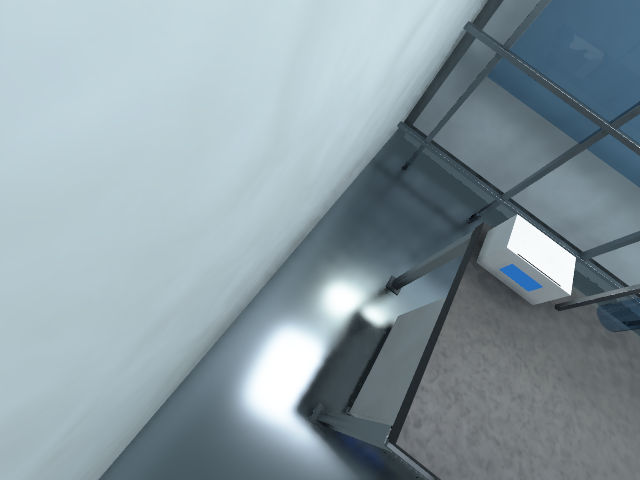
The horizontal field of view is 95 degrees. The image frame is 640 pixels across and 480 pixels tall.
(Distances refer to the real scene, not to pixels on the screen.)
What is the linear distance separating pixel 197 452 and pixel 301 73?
1780 millimetres

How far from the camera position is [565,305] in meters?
1.333

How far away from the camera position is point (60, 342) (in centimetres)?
34.8

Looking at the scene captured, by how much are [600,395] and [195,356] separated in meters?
1.774

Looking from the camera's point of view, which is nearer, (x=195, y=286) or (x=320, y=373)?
(x=195, y=286)

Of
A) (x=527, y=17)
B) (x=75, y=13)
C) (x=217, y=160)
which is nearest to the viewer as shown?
(x=75, y=13)

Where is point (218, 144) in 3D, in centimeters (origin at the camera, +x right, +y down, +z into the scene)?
(-12.3, -11.5, 35.7)

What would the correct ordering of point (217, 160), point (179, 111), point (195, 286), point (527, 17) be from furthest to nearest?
point (527, 17) > point (195, 286) > point (217, 160) > point (179, 111)

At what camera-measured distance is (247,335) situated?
5.849ft

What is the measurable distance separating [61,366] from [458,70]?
2828 mm

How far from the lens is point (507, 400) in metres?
1.105

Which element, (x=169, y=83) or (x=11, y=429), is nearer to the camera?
(x=169, y=83)

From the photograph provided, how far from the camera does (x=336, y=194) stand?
2062 mm

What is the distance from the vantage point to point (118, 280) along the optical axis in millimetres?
367

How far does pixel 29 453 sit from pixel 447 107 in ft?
9.827

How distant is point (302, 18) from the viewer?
0.333 metres

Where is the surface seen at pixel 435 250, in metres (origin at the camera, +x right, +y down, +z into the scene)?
(0.979, 0.089, 2.501)

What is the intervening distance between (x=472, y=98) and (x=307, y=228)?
177.0cm

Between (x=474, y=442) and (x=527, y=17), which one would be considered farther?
(x=527, y=17)

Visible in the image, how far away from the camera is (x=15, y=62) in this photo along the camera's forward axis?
148 millimetres

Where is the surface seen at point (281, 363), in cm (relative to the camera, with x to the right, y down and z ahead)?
(-23.1, 74.1, 177.1)

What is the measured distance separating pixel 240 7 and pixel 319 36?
0.582ft

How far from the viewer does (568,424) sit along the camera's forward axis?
1.136 metres
